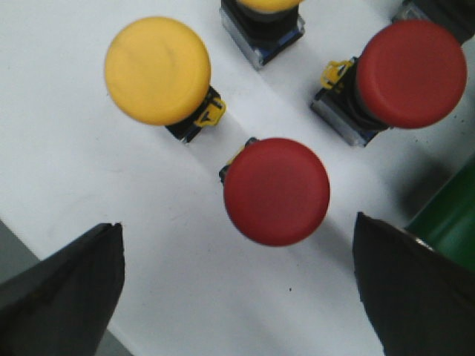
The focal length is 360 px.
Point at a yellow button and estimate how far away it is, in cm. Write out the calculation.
Location: (157, 70)
Edges: (158, 16), (158, 125)
Apparent span = 125 - 16 = 109 px
Actual span ~ 3.9 cm
Distance = focal length * actual span / apparent span = 360 * 3.9 / 109 = 12.9 cm
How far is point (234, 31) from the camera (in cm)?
19.0
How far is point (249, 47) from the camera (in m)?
0.19
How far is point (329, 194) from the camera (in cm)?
13.1
